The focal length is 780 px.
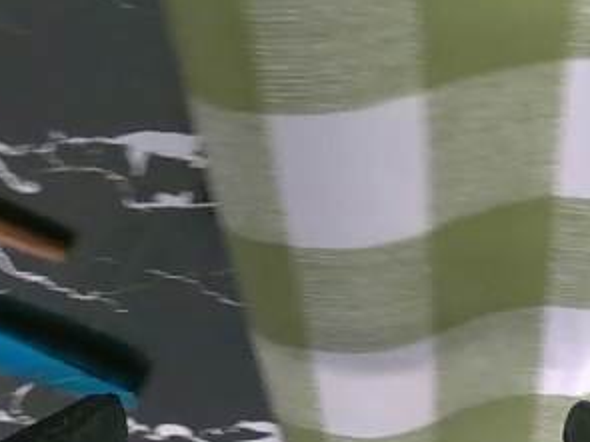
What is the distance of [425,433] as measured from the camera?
162 mm

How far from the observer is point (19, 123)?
159 millimetres

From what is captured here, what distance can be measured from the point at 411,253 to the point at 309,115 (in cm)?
3.2

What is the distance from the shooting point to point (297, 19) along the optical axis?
0.361 feet

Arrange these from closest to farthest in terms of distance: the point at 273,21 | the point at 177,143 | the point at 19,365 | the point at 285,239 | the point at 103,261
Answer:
the point at 273,21 → the point at 285,239 → the point at 177,143 → the point at 103,261 → the point at 19,365

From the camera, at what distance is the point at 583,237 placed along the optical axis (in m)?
0.138

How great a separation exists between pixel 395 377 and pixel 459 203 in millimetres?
40

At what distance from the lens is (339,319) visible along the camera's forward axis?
14.1cm

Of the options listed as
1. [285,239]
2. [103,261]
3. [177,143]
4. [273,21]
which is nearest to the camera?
[273,21]

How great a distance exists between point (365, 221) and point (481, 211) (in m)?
0.021

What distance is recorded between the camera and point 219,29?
0.113 meters

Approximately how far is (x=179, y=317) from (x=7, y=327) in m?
0.046

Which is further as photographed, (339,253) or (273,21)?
(339,253)

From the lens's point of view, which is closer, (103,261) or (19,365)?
(103,261)

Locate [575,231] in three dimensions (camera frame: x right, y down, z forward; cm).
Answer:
(5.0, 0.2, 13.7)

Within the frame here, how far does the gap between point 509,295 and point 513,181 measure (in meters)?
0.025

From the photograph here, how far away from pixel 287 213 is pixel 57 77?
0.053 metres

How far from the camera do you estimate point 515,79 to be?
120 millimetres

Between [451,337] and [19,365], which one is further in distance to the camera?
[19,365]

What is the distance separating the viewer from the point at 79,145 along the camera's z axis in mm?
159

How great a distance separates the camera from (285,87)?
0.380 feet

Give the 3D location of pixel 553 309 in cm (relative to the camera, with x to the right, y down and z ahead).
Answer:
(5.0, 1.7, 14.8)

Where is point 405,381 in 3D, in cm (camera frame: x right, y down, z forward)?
(2.2, 3.2, 15.2)
